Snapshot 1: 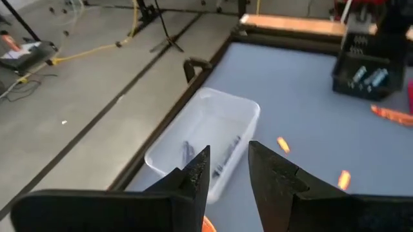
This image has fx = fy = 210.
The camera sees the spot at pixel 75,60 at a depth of 2.48 metres.
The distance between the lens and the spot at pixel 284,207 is 0.07 metres.
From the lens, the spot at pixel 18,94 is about 2.20 metres away.
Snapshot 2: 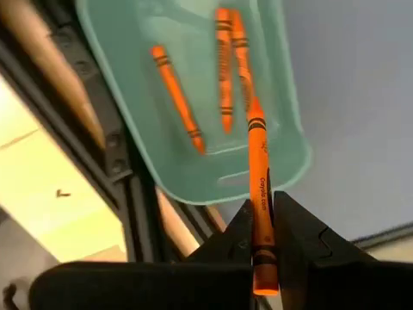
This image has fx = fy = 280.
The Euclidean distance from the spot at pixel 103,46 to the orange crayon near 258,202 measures 0.13 metres.
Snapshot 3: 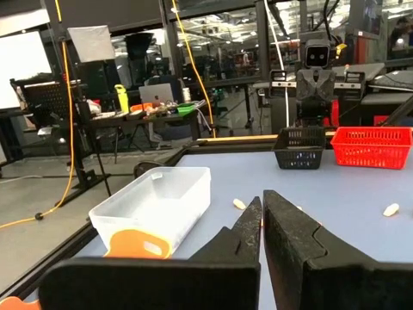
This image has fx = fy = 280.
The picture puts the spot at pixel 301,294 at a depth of 0.06 metres.
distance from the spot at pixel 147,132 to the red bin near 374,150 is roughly 3.28 metres
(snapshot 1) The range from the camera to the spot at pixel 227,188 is 0.34 metres.
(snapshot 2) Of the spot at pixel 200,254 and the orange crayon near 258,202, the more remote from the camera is the orange crayon near 258,202.
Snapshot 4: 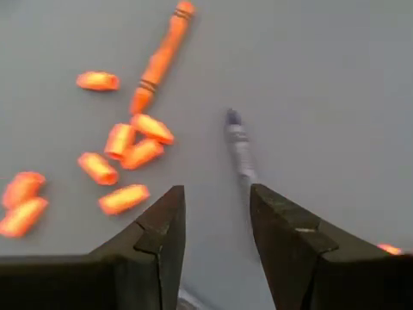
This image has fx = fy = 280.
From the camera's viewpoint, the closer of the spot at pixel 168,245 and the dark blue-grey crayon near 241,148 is the spot at pixel 168,245.
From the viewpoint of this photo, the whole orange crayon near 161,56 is 0.19 metres away.
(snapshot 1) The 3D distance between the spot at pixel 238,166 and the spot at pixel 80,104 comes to 2.00 metres.
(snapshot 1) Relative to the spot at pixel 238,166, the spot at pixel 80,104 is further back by 1.56 metres.
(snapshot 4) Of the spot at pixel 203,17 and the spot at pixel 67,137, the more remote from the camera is the spot at pixel 203,17.
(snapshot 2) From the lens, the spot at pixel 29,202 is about 0.31 metres away.
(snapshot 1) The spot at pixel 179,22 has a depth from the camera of 2.67 metres.
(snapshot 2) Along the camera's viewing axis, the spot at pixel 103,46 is 0.16 metres out.
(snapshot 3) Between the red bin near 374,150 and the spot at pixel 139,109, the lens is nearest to the red bin near 374,150.
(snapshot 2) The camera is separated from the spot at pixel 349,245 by 0.06 metres.
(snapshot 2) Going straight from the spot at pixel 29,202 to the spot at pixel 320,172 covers 0.30 metres.
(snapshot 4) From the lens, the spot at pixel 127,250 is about 0.06 metres away.
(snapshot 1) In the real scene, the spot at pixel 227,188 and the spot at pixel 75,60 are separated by 2.79 metres, point to point.
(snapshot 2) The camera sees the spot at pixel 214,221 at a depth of 0.28 metres.
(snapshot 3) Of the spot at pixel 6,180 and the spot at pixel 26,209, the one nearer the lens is the spot at pixel 26,209.
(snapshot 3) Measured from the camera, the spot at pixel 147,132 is 3.62 metres away.
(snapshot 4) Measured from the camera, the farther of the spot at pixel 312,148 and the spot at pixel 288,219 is the spot at pixel 312,148.
